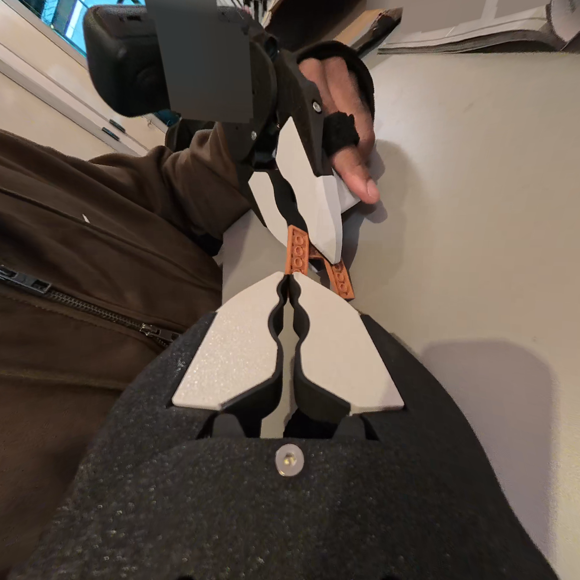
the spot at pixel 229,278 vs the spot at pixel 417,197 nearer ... The spot at pixel 417,197.
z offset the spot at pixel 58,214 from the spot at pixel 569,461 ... 139 millimetres.
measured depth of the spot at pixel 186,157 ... 305 millimetres.
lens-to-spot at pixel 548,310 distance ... 105 millimetres.
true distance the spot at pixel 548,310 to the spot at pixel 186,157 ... 359 millimetres.
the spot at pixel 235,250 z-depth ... 317 millimetres.
